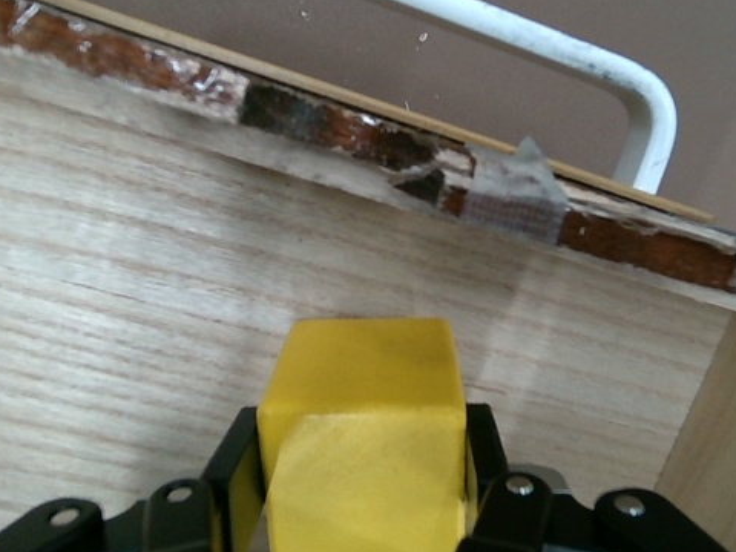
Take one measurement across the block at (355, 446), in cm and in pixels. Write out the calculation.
Real size ≈ 4.9 cm
Endpoints: (260, 448), (470, 444)
Apparent size = √((470 - 260)² + (448 - 444)²) = 210 px
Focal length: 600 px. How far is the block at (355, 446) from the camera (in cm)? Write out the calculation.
Depth = focal length · real size / apparent size = 600 · 4.9 / 210 = 14.0 cm
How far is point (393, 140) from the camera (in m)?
0.116
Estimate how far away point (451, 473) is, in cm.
13.9
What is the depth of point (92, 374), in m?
0.171
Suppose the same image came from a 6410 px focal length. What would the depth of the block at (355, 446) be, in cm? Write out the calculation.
Depth = focal length · real size / apparent size = 6410 · 4.9 / 210 = 149.6 cm
